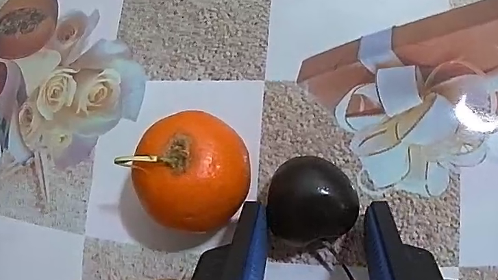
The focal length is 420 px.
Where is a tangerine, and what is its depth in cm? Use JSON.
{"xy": [189, 174], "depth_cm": 10.8}
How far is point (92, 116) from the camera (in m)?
0.148
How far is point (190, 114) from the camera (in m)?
0.119
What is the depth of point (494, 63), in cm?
13.6
